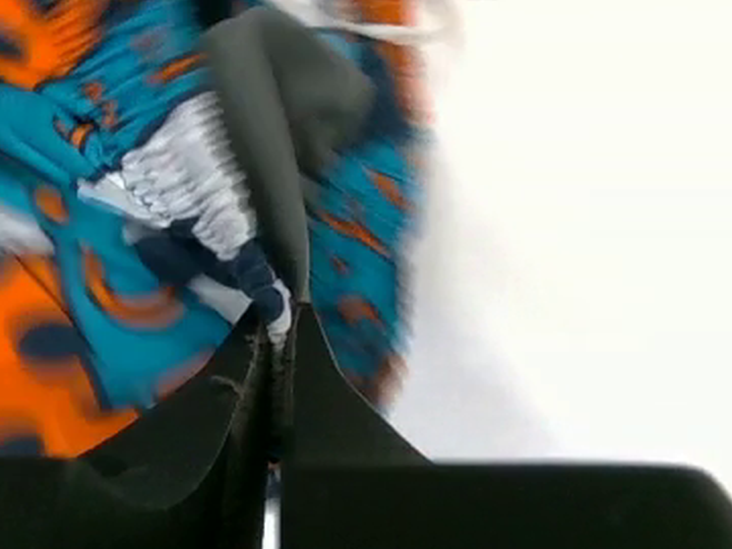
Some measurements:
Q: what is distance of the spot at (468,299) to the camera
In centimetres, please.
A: ~26.9 cm
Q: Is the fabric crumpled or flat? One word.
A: Crumpled
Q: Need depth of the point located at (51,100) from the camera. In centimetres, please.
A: ~12.1 cm
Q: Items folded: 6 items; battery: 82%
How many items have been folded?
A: 6 items
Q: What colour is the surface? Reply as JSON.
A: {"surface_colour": "white"}
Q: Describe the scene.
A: A dark gripper is pinching a bunched-up piece of patterned fabric in teal, orange, navy and white. A grey piece of material and a white cord are also visible, and the plain area to the right is white. Parts of the image are blurred.
